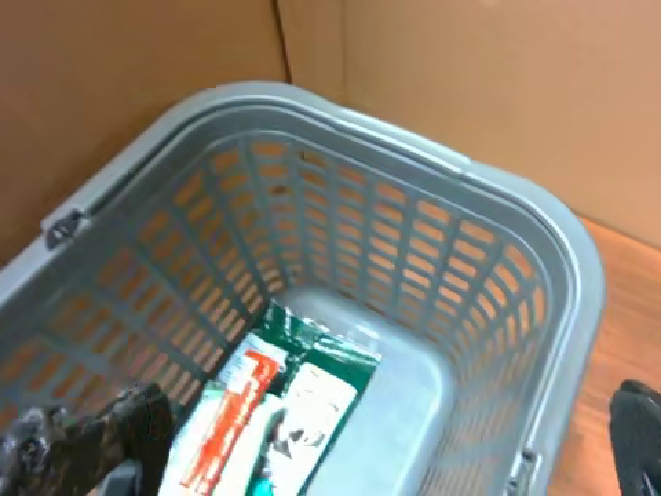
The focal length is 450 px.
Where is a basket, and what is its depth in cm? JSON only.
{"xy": [277, 199], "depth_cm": 38.0}
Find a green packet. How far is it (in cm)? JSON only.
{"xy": [320, 383], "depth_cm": 44.8}
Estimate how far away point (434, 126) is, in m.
0.631
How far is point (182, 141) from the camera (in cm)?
29.0
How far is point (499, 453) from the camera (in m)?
0.223
